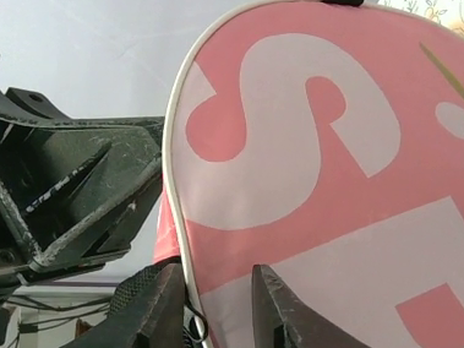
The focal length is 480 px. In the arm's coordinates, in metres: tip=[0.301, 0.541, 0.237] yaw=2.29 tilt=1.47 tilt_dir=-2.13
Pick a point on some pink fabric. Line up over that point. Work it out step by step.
Pink fabric: pixel (424, 207)
Spot straight below the gripper: (315, 284)
Offset right in the image ≈ 0.006 m
Offset up in the image ≈ 0.032 m
Image right, in the arm's axes = (cos(yaw), sin(yaw)) = (cos(2.29), sin(2.29)) = (-0.659, 0.752)
Image up, in the arm's axes = (-sin(yaw), cos(yaw)) = (-0.752, -0.659)
Move = offset right * image right + offset up * image up = 0.006 * (-0.659, 0.752) + 0.032 * (-0.752, -0.659) = (-0.028, -0.017) m
Target = tip + move = (0.301, 0.541) + (-0.028, -0.017) = (0.273, 0.524) m
Distance to move = sqrt((-0.028)^2 + (-0.017)^2) = 0.033 m
Already lined up (within 0.02 m)? 0.033 >= 0.02, so no
